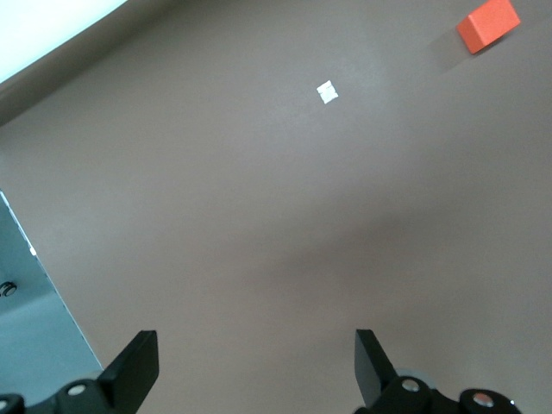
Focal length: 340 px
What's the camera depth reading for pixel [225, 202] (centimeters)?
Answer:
61 centimeters
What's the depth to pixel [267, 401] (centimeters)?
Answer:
68 centimeters
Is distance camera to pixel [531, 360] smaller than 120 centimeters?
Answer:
yes
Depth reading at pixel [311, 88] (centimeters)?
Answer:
55 centimeters
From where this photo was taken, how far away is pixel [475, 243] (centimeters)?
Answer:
55 centimeters
